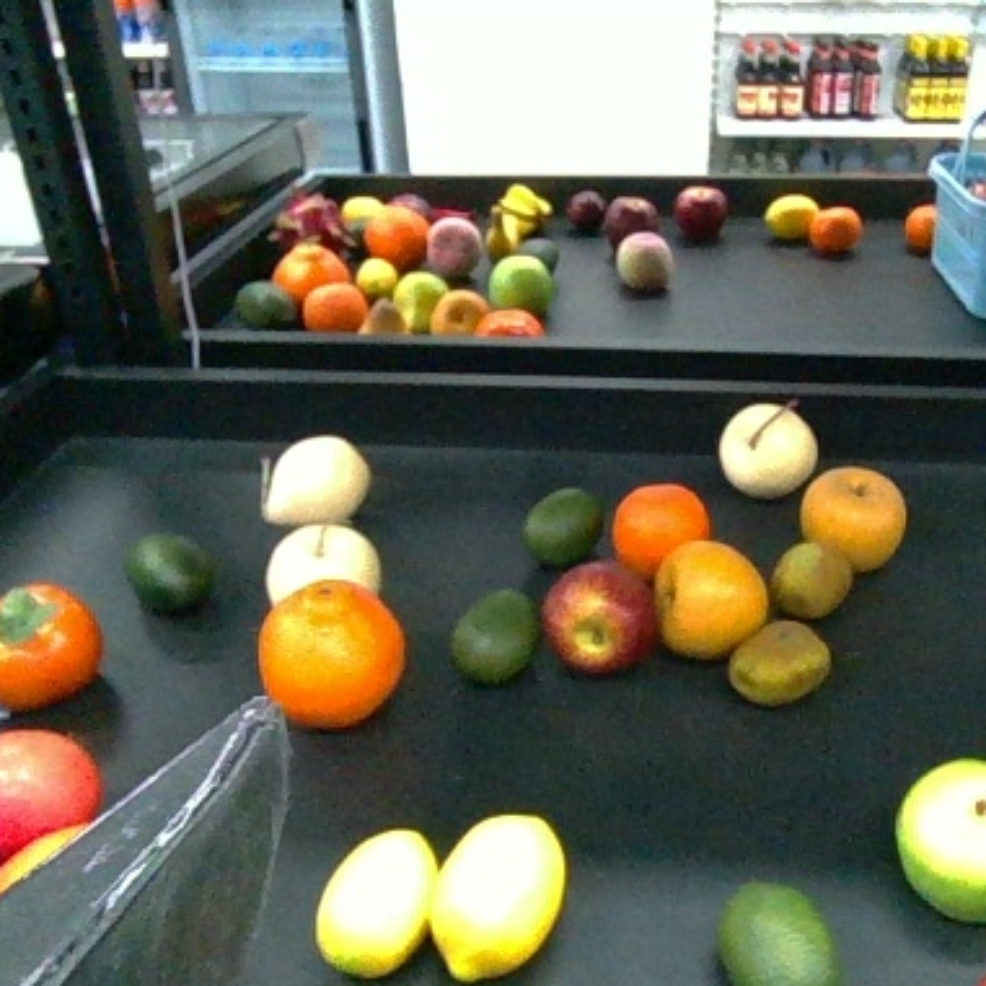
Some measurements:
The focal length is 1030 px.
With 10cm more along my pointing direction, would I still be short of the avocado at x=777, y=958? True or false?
True.
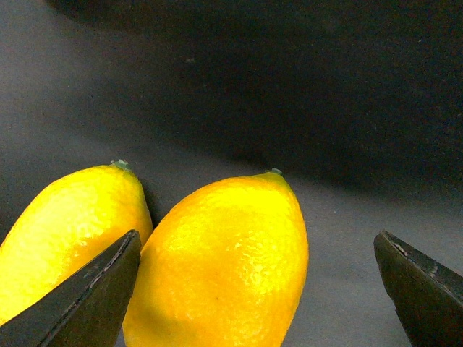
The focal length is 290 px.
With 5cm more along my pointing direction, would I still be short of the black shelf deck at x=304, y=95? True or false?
True.
